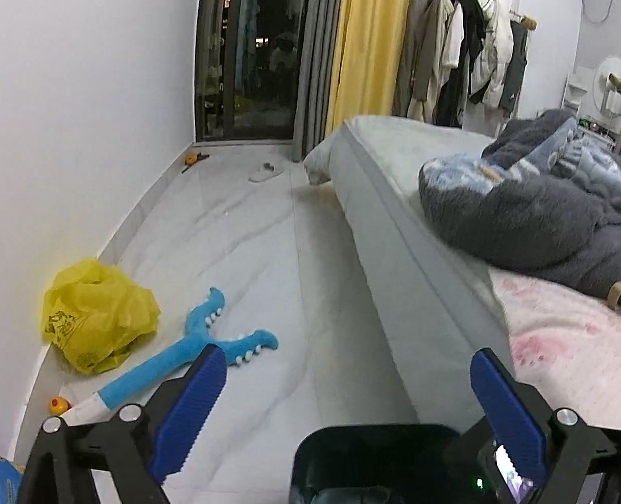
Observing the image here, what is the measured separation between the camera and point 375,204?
0.709 metres

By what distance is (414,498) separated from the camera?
0.404 metres

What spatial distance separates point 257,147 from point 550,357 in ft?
7.030

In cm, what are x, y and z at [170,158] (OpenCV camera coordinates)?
(-81.9, -54.0, 164.2)

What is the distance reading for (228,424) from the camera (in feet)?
1.933

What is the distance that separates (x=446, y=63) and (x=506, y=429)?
189.2 cm

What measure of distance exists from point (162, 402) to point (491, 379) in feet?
0.347

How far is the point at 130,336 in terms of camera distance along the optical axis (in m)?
0.680

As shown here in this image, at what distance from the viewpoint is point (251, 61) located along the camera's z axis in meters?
1.927

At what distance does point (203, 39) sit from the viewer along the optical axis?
5.626ft

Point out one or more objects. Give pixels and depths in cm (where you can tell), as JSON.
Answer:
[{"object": "yellow plastic bag", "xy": [94, 317], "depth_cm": 61.5}, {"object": "tape roll", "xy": [620, 296]}, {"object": "bin", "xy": [318, 454], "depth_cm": 35.6}, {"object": "bed", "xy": [604, 368], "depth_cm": 19.4}]

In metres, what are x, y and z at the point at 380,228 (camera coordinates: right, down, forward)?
(0.149, -0.050, 0.656)

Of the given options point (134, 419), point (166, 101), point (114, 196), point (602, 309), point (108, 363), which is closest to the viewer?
point (134, 419)

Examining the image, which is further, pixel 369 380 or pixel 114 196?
pixel 114 196

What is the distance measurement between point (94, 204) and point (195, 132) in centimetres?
136.8

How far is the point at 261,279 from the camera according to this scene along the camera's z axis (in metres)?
0.996

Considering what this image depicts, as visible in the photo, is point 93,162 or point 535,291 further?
point 93,162

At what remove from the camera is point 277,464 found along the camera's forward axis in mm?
522
